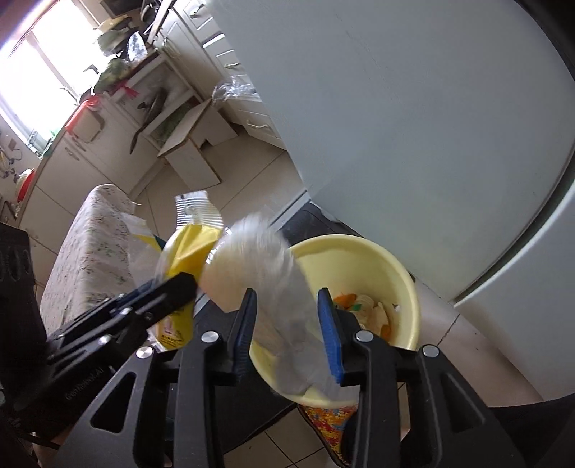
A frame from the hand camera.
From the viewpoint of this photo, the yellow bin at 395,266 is 24.3 cm away.
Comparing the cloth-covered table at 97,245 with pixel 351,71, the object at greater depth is the cloth-covered table at 97,245.
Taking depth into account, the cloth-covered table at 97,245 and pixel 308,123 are 37.0 cm apart.
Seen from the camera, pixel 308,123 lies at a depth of 27.2 cm.
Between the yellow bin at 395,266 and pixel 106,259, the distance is 40.7 cm.
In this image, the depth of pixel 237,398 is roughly 45.6 cm.
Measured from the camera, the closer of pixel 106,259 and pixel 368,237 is pixel 106,259.
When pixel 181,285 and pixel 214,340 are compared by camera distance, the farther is pixel 181,285.
